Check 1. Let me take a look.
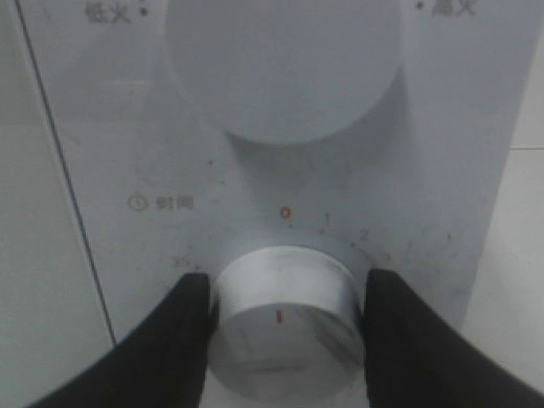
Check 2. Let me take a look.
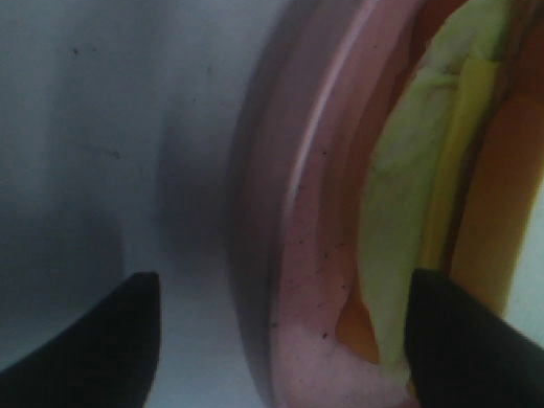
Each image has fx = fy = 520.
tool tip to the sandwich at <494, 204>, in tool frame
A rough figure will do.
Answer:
6 centimetres right; 1 centimetre up; 3 centimetres forward.
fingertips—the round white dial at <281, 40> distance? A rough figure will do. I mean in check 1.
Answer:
Approximately 7 centimetres.
